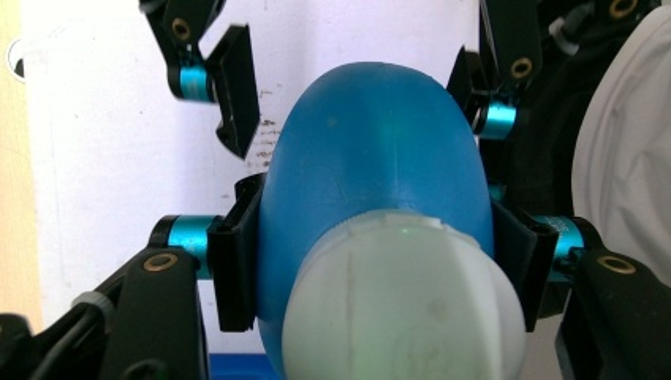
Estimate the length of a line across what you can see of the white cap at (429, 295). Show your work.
Physical size ≈ 3.8 cm
Edges: (291, 295), (515, 295)
Size in the image = 515 - 291 = 224 px
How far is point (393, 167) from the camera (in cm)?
7.5
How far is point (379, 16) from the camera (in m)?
0.382
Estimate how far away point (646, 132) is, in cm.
32.7
